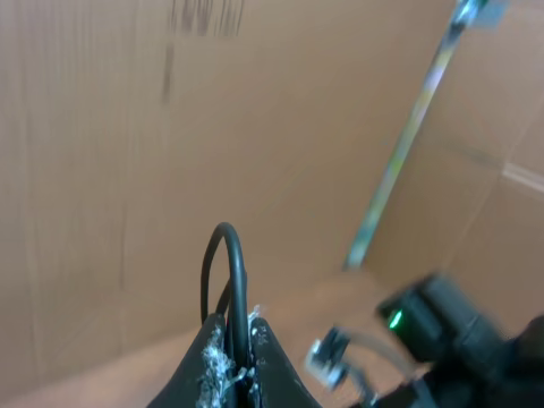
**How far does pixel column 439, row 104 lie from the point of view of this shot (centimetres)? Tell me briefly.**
From where the picture was taken, pixel column 439, row 104 is about 88.8cm away.

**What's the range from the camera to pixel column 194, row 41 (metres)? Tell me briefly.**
The camera sees pixel column 194, row 41 at a depth of 0.489m.

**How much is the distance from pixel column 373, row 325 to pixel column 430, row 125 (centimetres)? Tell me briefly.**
The direct distance between pixel column 373, row 325 and pixel column 430, row 125 works out to 52.0cm.

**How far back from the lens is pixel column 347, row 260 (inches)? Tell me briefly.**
Measured from the camera, pixel column 347, row 260 is 44.4in away.

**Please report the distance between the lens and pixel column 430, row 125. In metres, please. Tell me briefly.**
The depth of pixel column 430, row 125 is 0.916m.

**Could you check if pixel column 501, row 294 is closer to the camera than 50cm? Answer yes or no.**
No

